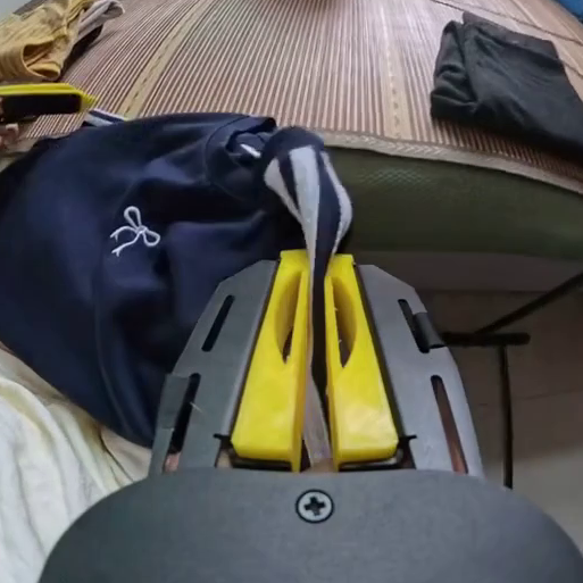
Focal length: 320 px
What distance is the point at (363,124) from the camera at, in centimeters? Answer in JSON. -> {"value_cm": 41.5}
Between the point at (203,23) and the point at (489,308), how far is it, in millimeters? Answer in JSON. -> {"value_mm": 1084}
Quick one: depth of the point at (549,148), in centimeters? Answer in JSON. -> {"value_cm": 37.4}
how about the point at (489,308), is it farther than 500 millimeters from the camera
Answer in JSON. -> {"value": true}
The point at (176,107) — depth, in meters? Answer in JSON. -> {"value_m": 0.441}
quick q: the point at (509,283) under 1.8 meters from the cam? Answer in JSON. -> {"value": true}
